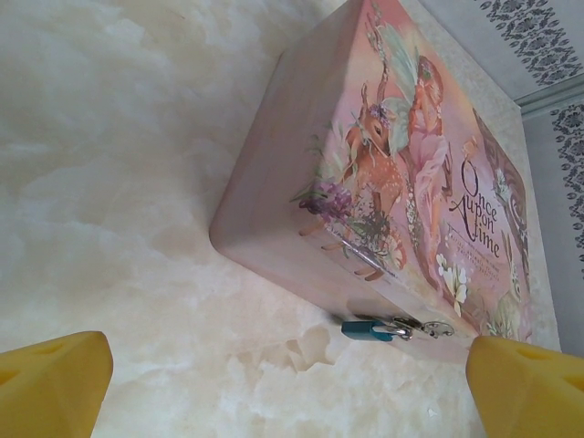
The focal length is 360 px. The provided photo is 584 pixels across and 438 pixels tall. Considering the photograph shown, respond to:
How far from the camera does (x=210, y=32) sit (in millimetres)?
232

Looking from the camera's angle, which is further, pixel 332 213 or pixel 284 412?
pixel 284 412

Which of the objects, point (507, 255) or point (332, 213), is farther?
point (507, 255)

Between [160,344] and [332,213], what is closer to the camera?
[332,213]

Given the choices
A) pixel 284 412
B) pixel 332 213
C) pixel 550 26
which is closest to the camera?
pixel 332 213

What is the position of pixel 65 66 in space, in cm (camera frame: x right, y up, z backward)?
(-10.6, 7.5, -17.0)

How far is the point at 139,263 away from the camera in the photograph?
0.176 metres

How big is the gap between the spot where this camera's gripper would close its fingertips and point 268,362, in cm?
13.1

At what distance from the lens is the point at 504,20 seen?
1.831 feet

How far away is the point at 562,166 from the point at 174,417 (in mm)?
821

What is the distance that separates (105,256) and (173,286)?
0.037 metres

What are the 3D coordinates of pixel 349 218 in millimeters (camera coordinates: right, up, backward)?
(27, 1, -153)

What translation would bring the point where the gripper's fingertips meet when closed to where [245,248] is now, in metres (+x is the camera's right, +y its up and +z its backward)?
(-0.021, 0.021, -0.091)

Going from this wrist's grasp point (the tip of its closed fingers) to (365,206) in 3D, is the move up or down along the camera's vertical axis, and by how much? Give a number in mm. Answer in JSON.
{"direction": "up", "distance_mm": 41}

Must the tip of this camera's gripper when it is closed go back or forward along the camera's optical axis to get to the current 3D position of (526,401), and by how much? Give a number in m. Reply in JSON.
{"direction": "back", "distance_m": 0.021}

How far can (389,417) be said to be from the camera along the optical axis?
0.908 feet

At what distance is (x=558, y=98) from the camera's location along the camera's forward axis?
0.707 m

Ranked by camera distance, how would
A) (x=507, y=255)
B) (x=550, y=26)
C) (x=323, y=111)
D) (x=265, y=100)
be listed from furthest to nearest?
(x=550, y=26), (x=507, y=255), (x=265, y=100), (x=323, y=111)

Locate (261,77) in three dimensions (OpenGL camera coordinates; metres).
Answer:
(-0.017, 0.103, -0.255)

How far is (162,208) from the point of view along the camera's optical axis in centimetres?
18.9

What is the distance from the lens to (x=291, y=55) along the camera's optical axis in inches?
9.83

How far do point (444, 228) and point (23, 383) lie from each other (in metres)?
0.207

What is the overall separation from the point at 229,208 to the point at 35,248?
0.091 m

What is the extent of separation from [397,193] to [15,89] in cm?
18.3

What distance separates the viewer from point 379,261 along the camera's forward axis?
0.525ft

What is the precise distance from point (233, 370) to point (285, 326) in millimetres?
44

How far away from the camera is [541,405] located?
0.225 ft
